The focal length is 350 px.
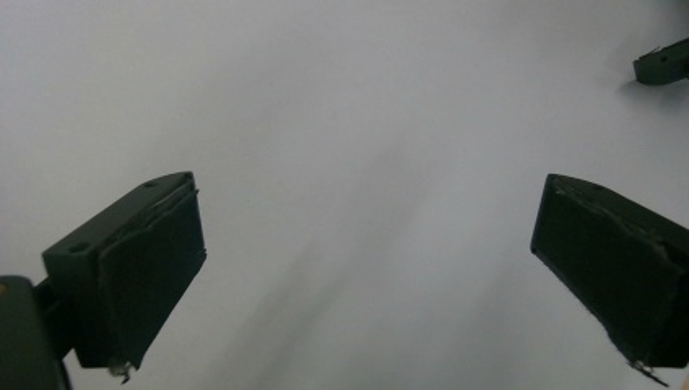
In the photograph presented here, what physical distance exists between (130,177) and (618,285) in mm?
199

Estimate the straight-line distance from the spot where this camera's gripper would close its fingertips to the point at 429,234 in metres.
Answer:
0.079

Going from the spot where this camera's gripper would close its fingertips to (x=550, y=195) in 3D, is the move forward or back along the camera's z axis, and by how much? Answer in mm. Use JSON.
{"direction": "back", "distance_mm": 21}

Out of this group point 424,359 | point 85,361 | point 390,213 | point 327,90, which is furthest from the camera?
point 327,90

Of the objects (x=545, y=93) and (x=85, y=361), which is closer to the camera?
(x=85, y=361)

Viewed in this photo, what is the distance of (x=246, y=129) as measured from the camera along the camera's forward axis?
189 mm

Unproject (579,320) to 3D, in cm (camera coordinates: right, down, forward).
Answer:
(10.8, 5.8, 16.2)

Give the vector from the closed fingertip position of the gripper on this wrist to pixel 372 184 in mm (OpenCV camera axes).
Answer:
(10, -1, 73)

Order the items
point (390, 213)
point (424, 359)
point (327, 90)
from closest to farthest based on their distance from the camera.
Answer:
point (424, 359) → point (390, 213) → point (327, 90)

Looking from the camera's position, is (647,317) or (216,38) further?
(216,38)

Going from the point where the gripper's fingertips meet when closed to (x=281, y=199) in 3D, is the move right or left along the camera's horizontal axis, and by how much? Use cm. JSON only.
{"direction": "left", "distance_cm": 3.6}

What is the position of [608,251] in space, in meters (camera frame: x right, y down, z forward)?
(0.053, 0.011, 0.071)

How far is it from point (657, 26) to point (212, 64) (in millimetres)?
269

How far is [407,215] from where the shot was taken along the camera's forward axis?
0.176 m

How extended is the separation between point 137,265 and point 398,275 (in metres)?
0.122

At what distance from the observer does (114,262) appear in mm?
60

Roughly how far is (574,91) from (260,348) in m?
0.215

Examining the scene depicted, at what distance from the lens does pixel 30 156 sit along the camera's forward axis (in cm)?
18.2

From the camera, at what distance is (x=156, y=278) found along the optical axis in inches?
2.82

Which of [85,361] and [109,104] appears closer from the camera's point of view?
[85,361]

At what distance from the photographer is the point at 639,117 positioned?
195 mm

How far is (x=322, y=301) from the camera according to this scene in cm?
16.2

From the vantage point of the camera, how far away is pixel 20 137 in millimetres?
185

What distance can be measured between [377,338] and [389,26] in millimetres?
176

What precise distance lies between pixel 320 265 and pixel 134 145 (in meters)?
0.118

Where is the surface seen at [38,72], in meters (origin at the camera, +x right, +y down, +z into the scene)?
(-0.174, -0.070, 0.198)

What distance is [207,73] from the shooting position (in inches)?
7.89
